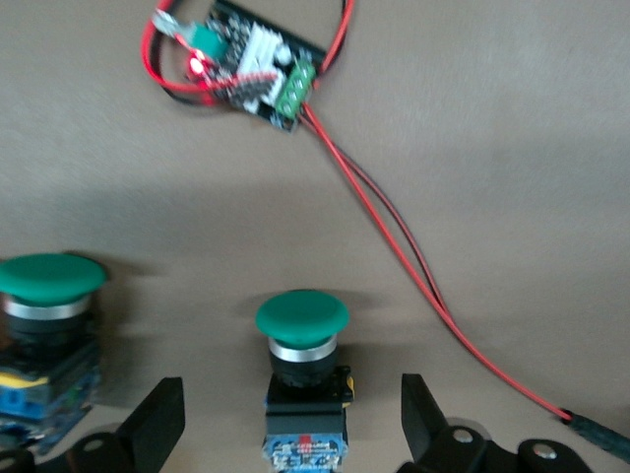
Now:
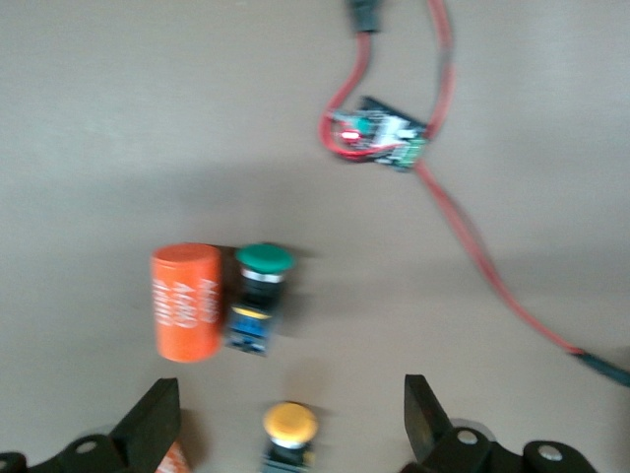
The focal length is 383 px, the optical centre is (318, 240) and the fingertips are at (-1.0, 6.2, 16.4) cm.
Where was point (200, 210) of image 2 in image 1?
out of view
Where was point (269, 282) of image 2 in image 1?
[56, 319]
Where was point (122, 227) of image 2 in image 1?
out of view
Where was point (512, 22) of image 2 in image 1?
out of view
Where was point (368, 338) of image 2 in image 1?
[247, 405]
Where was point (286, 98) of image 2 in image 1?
out of view
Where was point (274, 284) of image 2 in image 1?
[63, 321]
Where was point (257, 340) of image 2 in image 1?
[33, 426]
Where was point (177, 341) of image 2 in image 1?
out of view
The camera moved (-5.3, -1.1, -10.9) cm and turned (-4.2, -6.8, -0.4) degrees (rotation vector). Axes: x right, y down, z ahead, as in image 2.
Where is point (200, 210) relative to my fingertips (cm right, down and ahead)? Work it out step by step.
Match in image 1: out of view, so can't triangulate
Estimated depth ~ 29.7 cm
Right of the camera = (x - centre x) * depth / focal length = (200 - 318) * 29.7 / 383 = -9.2 cm
Down from the camera = (y - centre y) * depth / focal length = (210 - 240) * 29.7 / 383 = -2.3 cm
From the fingertips = (right, down, depth) - fingertips = (-9.2, -2.3, 29.7) - (-1.0, 6.2, 16.4) = (-8.2, -8.5, 13.3) cm
Between the fingers? no
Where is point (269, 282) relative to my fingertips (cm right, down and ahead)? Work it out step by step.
Match in image 1: (56, 319)
Lens distortion: small
Without the rotation = (56, 319) rotated by (4.2, 6.8, 0.4) degrees = (120, 284)
Parallax in x = 120 - 269 = -149 px
Pixels from centre = 120 - 318 = -198 px
Depth = (focal length * move right - pixels from centre * move ahead) / parallax = (383 * (-5.3) - (-198) * (-10.9)) / (-149) = (-2029.9 - 2158.2) / (-149) = -4188.1 / (-149) = 28.1 cm
Right of the camera = (x - centre x) * depth / focal length = (269 - 318) * 28.1 / 383 = -3.6 cm
Down from the camera = (y - centre y) * depth / focal length = (282 - 240) * 28.1 / 383 = 3.1 cm
From the fingertips = (right, down, depth) - fingertips = (-3.6, 3.1, 28.1) - (-1.0, 6.2, 16.4) = (-2.6, -3.1, 11.7) cm
Between the fingers? no
